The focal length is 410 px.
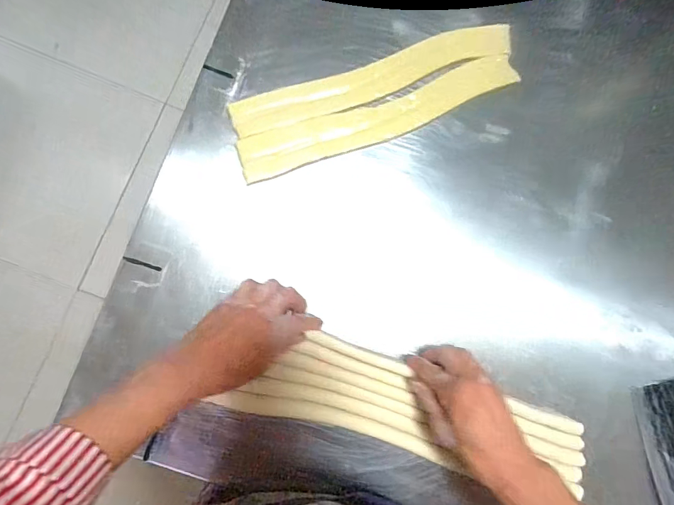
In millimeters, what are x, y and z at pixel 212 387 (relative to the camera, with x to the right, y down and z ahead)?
(-108, 117, 359)

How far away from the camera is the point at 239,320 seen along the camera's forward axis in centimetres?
37.7

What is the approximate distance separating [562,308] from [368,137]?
30.8 cm

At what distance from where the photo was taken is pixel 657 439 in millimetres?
474

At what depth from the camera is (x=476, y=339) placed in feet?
1.630

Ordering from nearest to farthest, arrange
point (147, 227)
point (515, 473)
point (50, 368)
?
point (515, 473) < point (147, 227) < point (50, 368)

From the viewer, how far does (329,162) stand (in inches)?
18.78

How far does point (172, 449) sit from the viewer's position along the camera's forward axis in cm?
41.8

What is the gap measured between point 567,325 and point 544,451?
0.471ft

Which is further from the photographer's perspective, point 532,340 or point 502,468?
point 532,340

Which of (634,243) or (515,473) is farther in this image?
(634,243)

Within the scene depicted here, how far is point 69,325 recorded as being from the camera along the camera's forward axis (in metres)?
0.610

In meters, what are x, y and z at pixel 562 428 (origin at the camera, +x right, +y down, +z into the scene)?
(0.245, 0.192, 0.450)

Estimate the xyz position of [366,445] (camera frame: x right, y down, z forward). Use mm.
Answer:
(33, 215, 460)

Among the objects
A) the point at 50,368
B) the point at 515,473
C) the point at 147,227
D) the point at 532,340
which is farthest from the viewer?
the point at 50,368

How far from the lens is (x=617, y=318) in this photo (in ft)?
1.598

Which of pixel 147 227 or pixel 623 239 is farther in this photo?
pixel 623 239

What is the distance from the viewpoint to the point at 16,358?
55.4 centimetres

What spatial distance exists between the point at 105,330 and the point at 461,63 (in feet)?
1.634

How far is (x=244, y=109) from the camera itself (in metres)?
0.459

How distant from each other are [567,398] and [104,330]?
51.4 cm

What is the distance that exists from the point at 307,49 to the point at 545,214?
350 millimetres

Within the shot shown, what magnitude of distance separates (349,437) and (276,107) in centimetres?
38.0
